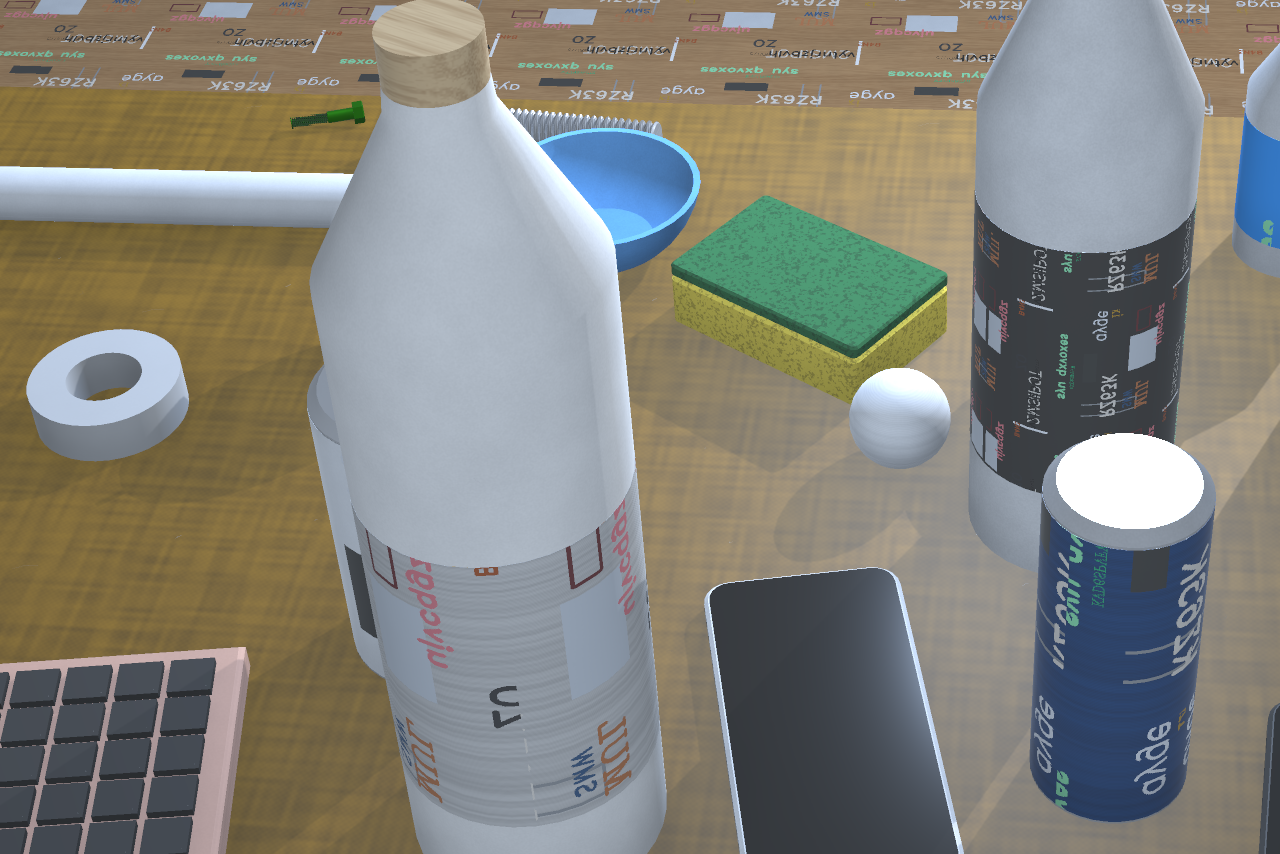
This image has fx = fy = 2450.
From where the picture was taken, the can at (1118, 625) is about 763 millimeters away.
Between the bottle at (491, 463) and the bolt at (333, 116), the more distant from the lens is the bolt.
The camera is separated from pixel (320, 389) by 841 millimeters.
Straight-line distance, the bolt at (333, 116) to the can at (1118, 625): 563 millimeters.
